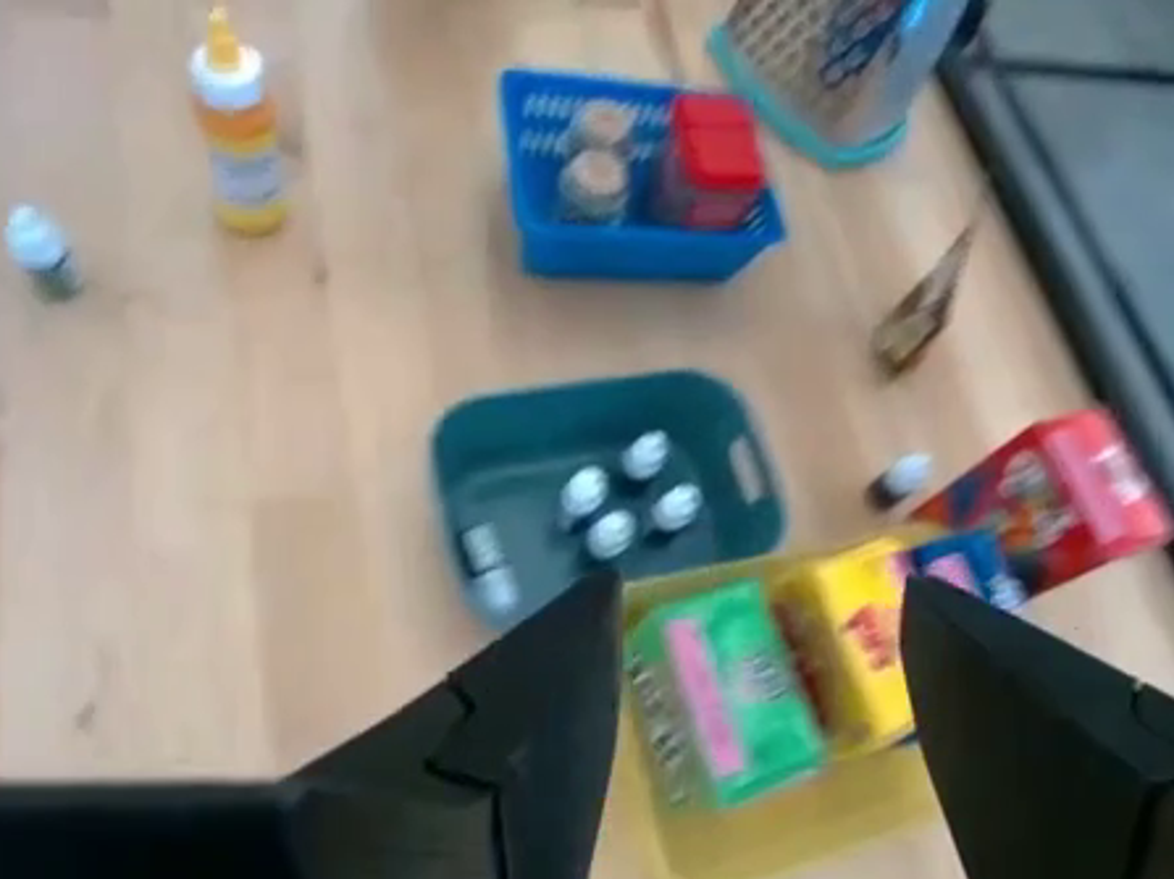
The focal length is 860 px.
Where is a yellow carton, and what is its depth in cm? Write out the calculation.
Pixel: (839, 591)
Endpoints: (832, 556), (892, 744)
Apparent span = √((892 - 832)² + (744 - 556)²) = 197 px
True span ≈ 7.0 cm
Distance = focal length × true span / apparent span = 860 × 7.0 / 197 = 30.6 cm
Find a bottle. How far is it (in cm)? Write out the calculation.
Pixel: (227, 66)
Endpoints: (202, 128), (272, 115)
Apparent span = √((272 - 202)² + (128 - 115)²) = 71 px
True span ≈ 3.1 cm
Distance = focal length × true span / apparent span = 860 × 3.1 / 71 = 37.5 cm
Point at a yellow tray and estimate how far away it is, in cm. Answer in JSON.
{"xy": [715, 851], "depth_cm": 37.9}
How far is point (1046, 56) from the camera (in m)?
2.302
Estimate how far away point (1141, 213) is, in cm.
213.7
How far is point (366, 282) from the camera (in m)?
0.455
